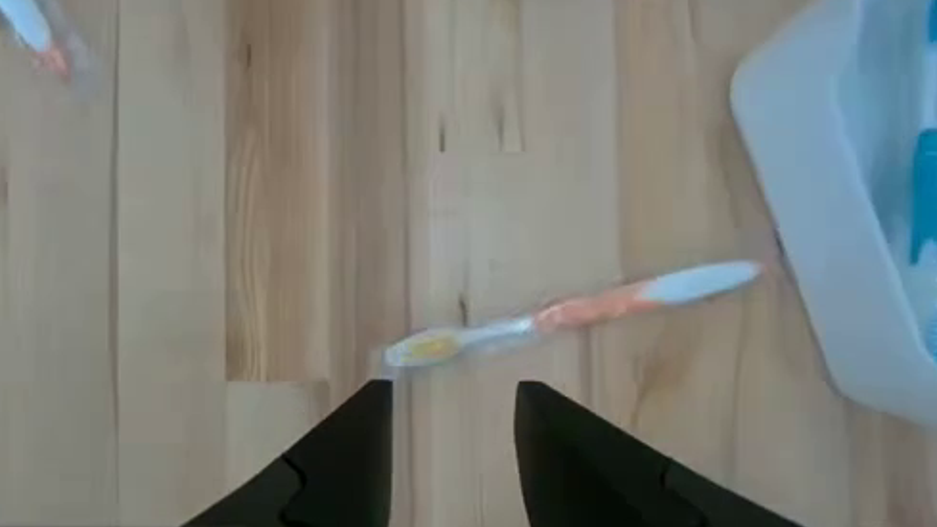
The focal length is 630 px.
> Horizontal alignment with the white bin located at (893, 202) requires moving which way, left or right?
right
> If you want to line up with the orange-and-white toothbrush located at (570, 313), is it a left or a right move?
right
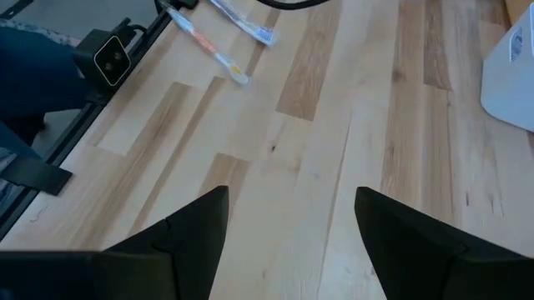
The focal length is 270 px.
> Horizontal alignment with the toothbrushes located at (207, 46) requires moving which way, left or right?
left
